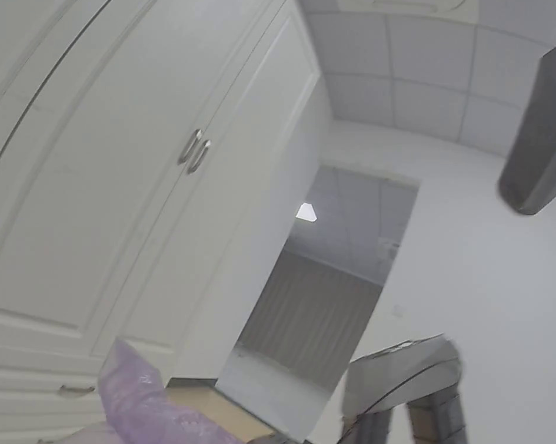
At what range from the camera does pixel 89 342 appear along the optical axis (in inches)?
23.56

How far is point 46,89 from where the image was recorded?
42.4cm

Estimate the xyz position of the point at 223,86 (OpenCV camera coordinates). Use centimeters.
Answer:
(-13.2, -38.1, 84.3)

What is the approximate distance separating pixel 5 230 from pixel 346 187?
427.0cm

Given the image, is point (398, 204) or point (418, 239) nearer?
point (418, 239)

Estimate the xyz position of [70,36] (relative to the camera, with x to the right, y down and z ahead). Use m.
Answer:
(-0.332, -0.360, 0.440)

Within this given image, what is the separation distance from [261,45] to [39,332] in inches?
40.09

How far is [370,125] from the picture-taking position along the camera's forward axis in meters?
3.122

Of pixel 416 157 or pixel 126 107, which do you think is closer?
pixel 126 107

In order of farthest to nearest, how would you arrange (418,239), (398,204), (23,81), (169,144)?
(398,204) → (418,239) → (169,144) → (23,81)

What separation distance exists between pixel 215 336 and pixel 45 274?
1960mm

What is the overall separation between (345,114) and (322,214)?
247.3 cm

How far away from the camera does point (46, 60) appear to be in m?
0.412

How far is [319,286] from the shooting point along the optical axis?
5816 mm

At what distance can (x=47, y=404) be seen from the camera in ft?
1.625

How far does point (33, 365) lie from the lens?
1.505 ft

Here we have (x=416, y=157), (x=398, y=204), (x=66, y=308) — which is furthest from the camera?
(x=398, y=204)

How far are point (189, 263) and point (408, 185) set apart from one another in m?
2.469

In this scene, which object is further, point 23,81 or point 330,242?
point 330,242

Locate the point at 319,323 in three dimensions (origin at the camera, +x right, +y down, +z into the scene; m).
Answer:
(0.871, 1.954, 5.926)

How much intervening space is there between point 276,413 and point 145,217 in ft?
9.164

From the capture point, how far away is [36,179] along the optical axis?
1.437ft

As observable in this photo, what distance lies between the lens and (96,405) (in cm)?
64.1
